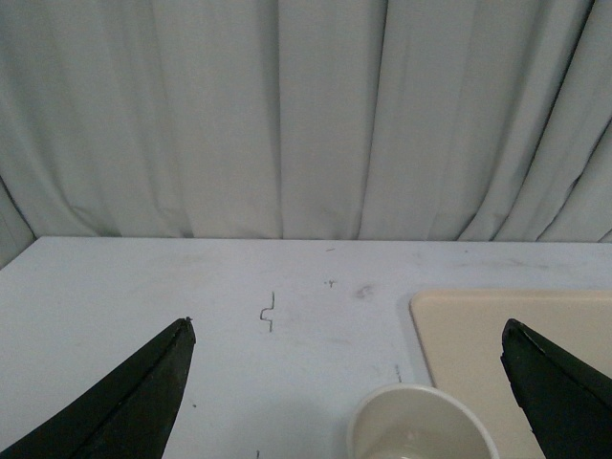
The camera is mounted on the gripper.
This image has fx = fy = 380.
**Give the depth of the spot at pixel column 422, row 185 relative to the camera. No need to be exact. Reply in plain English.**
Looking through the camera, the spot at pixel column 422, row 185 is about 21 in away.

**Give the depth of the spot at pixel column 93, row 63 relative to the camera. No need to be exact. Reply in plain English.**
Looking through the camera, the spot at pixel column 93, row 63 is about 17 in away.

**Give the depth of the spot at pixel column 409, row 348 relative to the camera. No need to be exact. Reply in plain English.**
Looking through the camera, the spot at pixel column 409, row 348 is about 17 in away.

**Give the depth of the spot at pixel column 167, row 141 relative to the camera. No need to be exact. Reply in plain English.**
Looking through the camera, the spot at pixel column 167, row 141 is about 20 in away.

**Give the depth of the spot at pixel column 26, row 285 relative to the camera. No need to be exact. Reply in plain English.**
Looking through the camera, the spot at pixel column 26, row 285 is about 20 in away.

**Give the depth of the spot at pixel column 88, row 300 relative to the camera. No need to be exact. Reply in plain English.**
Looking through the camera, the spot at pixel column 88, row 300 is about 19 in away.

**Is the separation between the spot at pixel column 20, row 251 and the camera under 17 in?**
nope

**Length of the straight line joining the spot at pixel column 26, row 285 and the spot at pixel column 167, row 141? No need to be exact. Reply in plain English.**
The vector from the spot at pixel column 26, row 285 to the spot at pixel column 167, row 141 has a length of 11 in.

